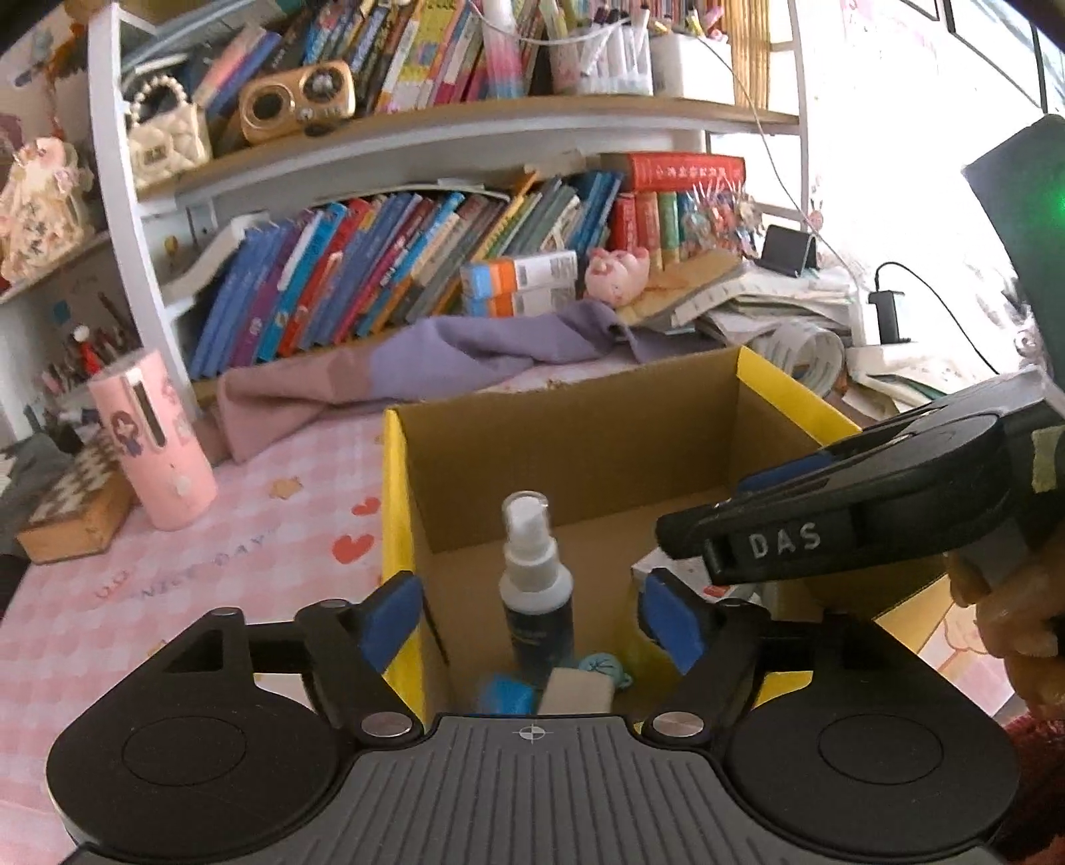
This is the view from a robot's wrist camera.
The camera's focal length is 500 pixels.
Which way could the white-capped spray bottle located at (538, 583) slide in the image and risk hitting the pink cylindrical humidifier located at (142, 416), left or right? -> left
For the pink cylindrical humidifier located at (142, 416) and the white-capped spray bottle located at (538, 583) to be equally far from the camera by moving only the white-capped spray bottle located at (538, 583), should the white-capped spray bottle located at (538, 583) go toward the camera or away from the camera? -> away from the camera
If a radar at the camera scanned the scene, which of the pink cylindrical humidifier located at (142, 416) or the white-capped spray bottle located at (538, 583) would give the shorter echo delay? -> the white-capped spray bottle
